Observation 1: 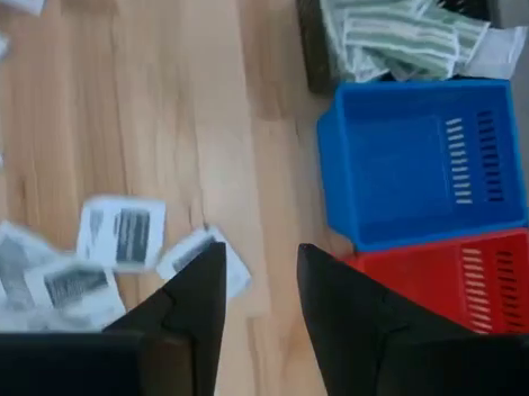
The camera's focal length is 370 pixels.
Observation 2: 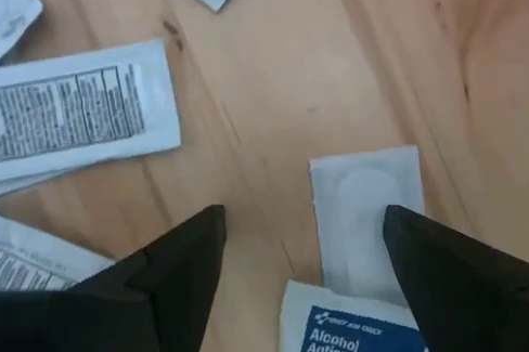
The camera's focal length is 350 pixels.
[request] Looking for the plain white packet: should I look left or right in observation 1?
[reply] right
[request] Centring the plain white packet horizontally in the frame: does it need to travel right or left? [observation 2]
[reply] right
